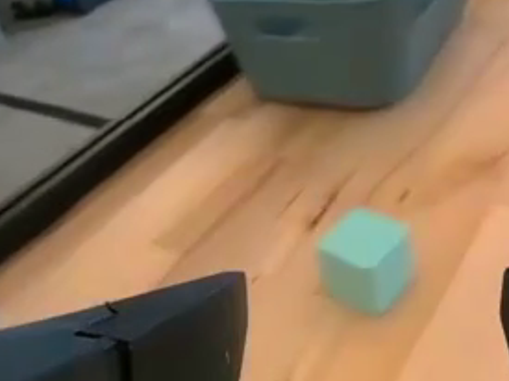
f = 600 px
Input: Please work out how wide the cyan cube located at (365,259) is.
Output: 1.6 inches wide.
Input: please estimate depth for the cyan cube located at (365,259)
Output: Around 9.6 inches.
